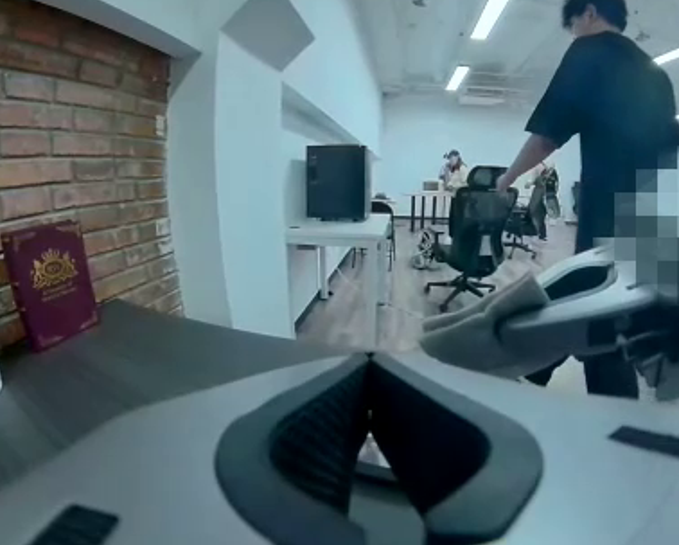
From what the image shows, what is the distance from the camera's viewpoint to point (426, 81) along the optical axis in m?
3.927

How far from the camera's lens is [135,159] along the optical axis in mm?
615

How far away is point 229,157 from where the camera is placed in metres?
0.738

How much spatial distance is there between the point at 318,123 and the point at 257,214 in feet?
4.313

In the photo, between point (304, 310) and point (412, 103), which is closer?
point (304, 310)

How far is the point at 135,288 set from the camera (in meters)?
0.689

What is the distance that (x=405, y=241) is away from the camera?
4127mm

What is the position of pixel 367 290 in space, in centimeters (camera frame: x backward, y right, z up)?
(-149.7, 15.1, -10.1)

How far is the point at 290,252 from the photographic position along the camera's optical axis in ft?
5.597

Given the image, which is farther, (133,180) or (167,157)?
(167,157)

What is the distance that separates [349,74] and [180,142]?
2158 mm

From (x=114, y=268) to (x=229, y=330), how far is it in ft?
1.290

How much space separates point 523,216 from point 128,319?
4.160 m

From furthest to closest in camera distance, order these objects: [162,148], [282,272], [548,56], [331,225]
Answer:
[548,56]
[331,225]
[282,272]
[162,148]

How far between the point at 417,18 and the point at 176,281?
383.1 cm

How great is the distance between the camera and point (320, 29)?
135.3 centimetres

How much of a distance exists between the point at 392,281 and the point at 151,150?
7.855 ft

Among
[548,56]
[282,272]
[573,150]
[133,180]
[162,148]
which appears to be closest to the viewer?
[133,180]

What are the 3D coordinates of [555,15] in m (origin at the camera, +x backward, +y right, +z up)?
(-1.681, 2.507, 2.865)

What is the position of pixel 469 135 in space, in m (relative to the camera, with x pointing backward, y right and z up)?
(-4.142, 2.353, 2.410)

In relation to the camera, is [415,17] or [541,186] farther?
[541,186]

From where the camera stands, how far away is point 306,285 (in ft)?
6.711

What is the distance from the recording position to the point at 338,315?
2128 millimetres
